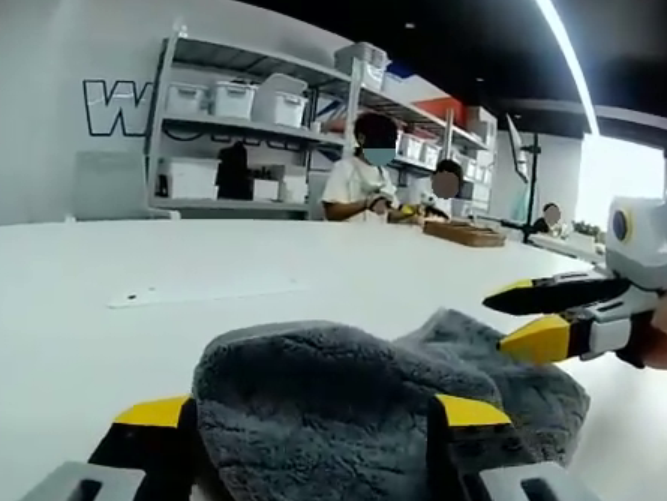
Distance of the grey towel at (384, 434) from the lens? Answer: around 0.12 metres
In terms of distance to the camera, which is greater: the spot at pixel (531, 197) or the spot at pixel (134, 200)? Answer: the spot at pixel (531, 197)
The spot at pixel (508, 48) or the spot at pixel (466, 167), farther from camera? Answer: the spot at pixel (466, 167)
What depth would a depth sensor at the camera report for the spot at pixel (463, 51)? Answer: around 3.03 metres
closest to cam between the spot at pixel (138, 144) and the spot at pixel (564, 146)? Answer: the spot at pixel (138, 144)
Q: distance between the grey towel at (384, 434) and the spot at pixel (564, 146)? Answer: around 6.07 metres
